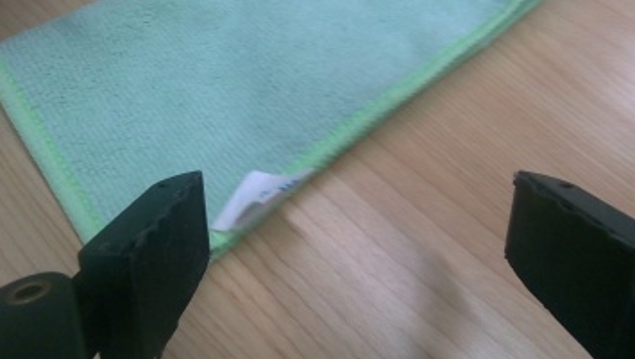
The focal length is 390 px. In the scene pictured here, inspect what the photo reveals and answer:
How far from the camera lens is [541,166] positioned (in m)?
0.144

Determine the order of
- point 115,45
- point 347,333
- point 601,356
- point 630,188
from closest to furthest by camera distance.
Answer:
point 601,356 < point 347,333 < point 630,188 < point 115,45

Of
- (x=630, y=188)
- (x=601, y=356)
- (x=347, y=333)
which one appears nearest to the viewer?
(x=601, y=356)

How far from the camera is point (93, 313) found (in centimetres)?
6.4

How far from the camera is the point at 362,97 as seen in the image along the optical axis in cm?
15.6

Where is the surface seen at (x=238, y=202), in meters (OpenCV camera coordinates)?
(-0.025, 0.007, 0.126)

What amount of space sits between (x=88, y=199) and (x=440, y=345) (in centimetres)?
12.4

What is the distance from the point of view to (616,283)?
6.5 cm

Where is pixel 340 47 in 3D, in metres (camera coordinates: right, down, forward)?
(0.010, -0.058, 0.169)

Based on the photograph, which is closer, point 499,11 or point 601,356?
point 601,356

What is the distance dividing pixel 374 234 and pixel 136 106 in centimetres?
10.4

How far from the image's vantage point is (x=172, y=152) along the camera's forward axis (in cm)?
14.3

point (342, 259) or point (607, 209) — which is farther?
point (342, 259)

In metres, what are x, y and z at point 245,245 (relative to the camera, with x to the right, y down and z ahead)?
(-0.023, 0.021, 0.128)

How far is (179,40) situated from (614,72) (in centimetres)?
19.2

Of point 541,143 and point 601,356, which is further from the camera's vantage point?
point 541,143

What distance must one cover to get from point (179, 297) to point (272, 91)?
0.099 metres

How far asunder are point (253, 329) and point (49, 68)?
137 millimetres

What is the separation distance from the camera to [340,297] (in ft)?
0.397

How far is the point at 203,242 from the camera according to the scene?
0.090 meters

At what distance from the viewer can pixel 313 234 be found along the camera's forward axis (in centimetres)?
13.0

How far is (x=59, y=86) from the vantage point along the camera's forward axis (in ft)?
0.513

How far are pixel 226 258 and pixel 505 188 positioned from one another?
100 millimetres
